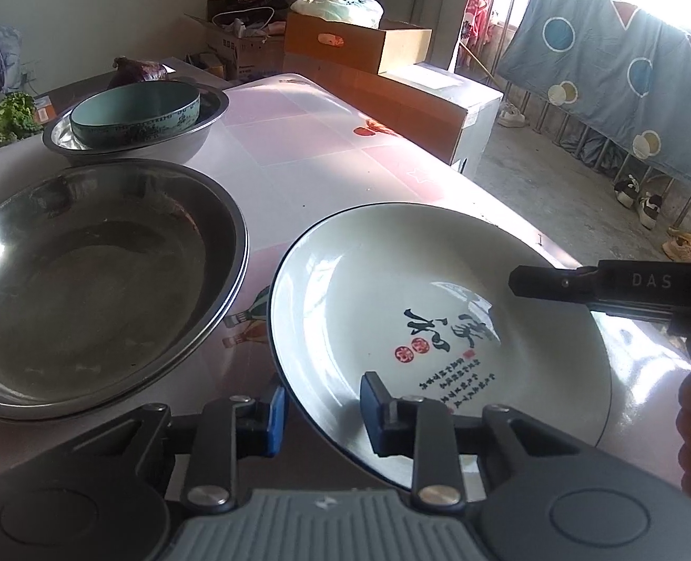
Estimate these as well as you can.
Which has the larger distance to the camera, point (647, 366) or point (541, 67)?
point (541, 67)
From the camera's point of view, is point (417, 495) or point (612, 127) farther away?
point (612, 127)
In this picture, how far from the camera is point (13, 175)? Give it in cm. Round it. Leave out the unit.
27
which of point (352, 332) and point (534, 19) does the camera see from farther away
point (534, 19)
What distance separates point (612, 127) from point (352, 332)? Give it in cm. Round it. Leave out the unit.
225
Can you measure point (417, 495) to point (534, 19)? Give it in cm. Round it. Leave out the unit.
252
